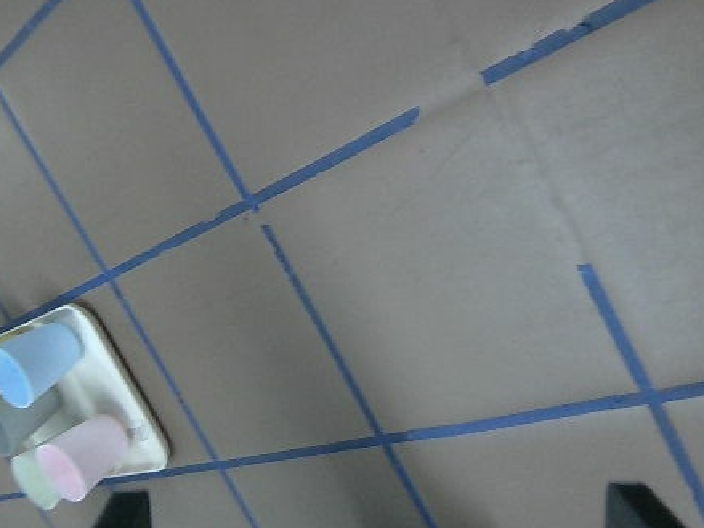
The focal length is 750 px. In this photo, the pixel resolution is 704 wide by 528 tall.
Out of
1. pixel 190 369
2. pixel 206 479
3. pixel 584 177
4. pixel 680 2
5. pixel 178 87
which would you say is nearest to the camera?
pixel 680 2

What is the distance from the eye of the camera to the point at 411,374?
61.5cm

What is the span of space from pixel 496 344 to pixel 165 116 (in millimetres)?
336

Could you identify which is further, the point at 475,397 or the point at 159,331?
the point at 159,331

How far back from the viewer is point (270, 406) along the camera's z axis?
0.730m

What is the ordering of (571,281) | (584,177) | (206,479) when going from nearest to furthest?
(584,177)
(571,281)
(206,479)

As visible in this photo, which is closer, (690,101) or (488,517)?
(690,101)

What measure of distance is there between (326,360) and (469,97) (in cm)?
27.9

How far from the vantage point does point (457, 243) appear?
1.767 feet

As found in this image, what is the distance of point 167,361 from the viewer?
788mm

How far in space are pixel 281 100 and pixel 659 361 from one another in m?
0.324

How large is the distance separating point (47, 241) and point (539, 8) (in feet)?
1.955

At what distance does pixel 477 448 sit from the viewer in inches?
24.08

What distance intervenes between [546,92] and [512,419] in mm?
255

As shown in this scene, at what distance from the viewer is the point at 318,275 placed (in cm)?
62.3

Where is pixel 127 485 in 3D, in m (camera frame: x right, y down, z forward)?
(-0.285, 0.281, 0.946)

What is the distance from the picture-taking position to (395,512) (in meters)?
0.698

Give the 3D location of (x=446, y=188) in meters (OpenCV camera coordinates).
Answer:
(0.066, -0.053, 0.524)

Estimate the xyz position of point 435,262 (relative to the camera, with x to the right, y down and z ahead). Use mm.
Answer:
(62, -1, 556)

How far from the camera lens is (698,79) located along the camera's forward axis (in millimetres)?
414

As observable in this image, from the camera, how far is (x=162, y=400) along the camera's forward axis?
2.701 ft

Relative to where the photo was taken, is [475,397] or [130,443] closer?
[475,397]

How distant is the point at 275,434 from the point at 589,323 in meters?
0.354
